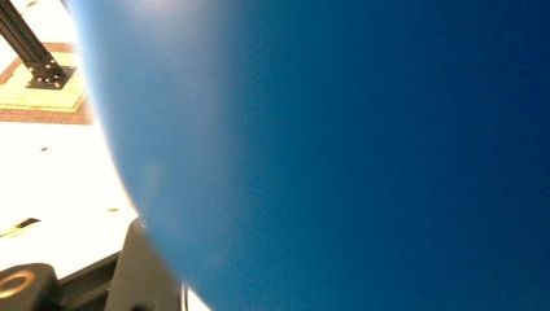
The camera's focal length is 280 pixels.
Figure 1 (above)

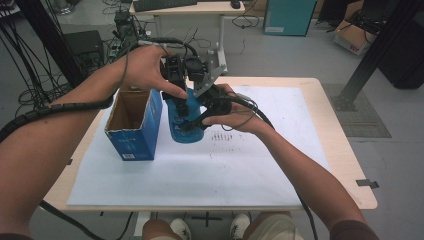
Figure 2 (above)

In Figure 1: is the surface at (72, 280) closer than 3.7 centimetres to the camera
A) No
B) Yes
A
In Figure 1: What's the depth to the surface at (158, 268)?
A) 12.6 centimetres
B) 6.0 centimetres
B
